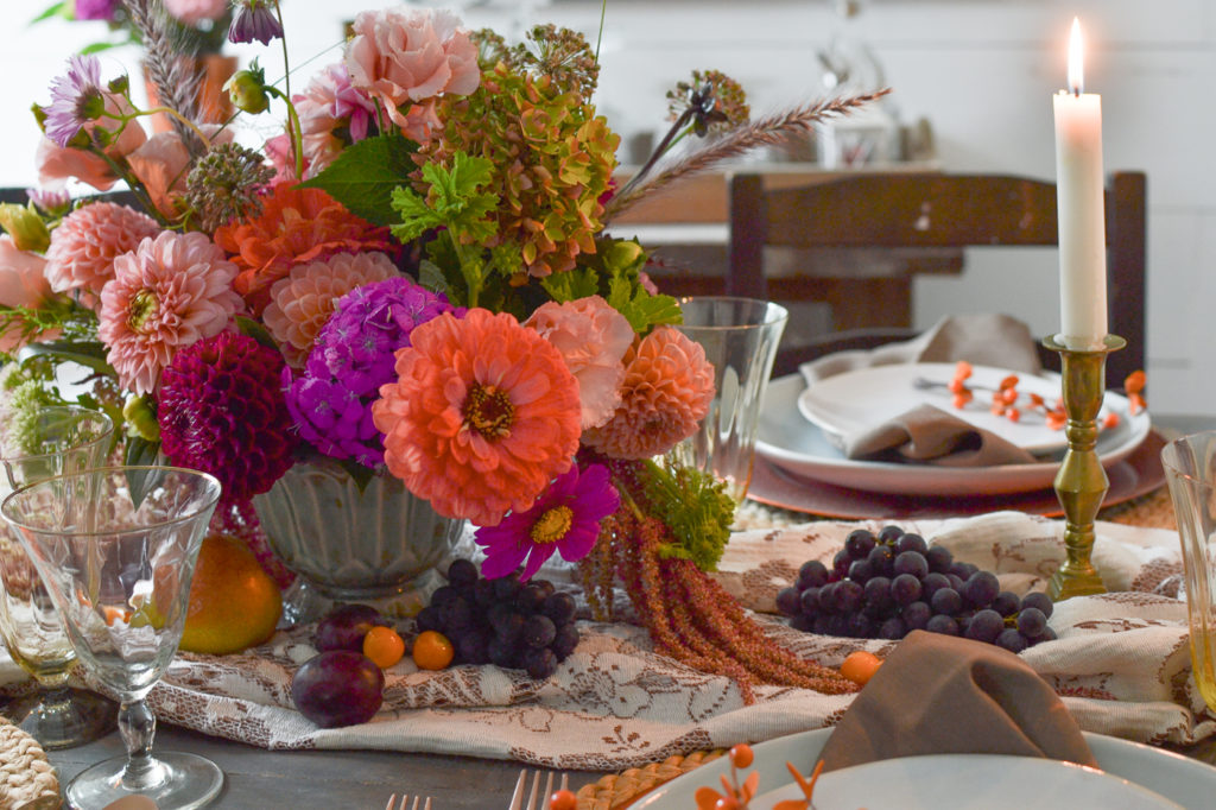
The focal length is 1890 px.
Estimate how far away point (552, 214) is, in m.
1.007
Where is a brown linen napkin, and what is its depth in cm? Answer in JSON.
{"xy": [954, 708], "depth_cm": 92.6}
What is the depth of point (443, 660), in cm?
106.2
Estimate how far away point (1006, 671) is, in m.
0.936
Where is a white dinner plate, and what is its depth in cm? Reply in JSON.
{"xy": [895, 475], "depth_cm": 129.5}
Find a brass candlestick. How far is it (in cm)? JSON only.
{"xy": [1080, 463], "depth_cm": 110.1}
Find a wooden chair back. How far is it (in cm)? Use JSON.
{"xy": [933, 231], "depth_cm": 192.6}
